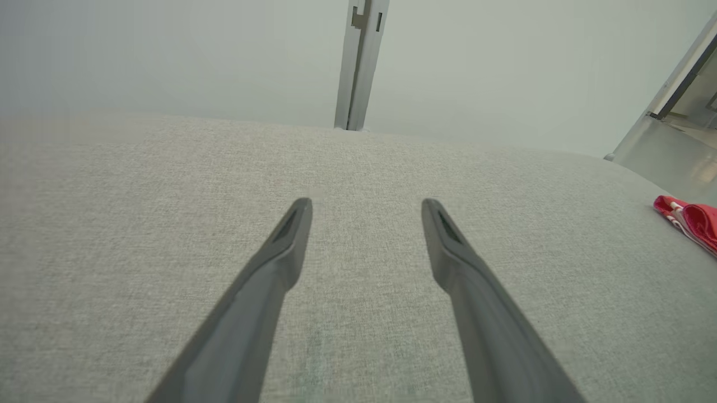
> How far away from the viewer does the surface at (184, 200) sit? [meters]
About 0.216 m.
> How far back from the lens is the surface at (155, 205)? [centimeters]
20.7 cm from the camera.
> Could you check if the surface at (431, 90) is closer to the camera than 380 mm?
No.
